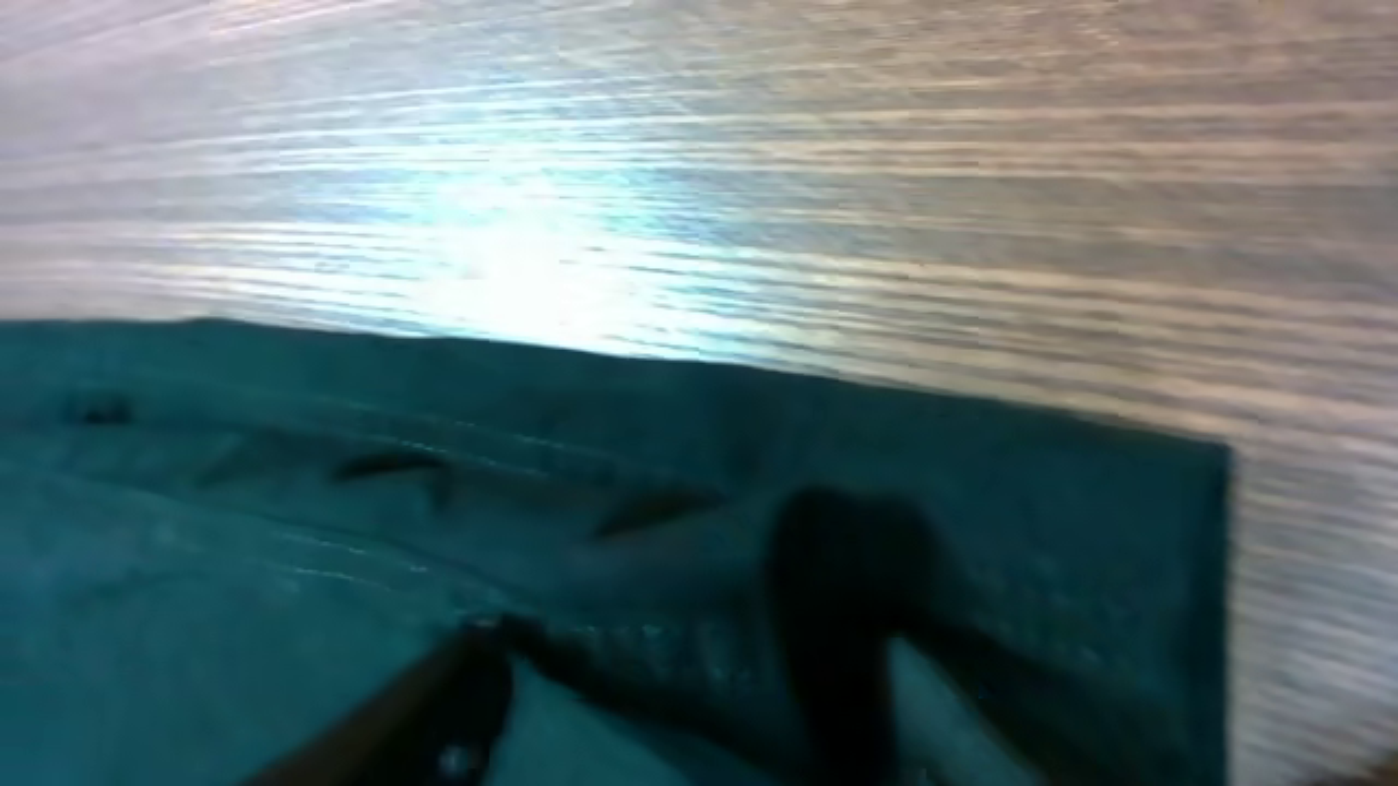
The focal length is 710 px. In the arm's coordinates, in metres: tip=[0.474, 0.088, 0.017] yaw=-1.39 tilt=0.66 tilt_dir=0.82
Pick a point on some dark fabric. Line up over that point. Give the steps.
Dark fabric: at (328, 503)
Going straight down, the gripper lands at: (745, 619)
Gap right in the picture: about -0.102 m
Gap up in the picture: about 0.015 m
Picture right, in the arm's axes = (cos(yaw), sin(yaw)) = (cos(-1.39), sin(-1.39)) = (0.180, -0.984)
Picture up, in the arm's axes = (-sin(yaw), cos(yaw)) = (0.984, 0.180)
Move = gap right * picture right + gap up * picture up = -0.102 * (0.180, -0.984) + 0.015 * (0.984, 0.180) = (-0.004, 0.103) m
Target = tip + move = (0.474, 0.088) + (-0.004, 0.103) = (0.470, 0.191) m
Length of the move = sqrt((-0.004)^2 + 0.103^2) = 0.103 m
Lined up to begin with (within 0.02 m)? 0.103 >= 0.02, so no
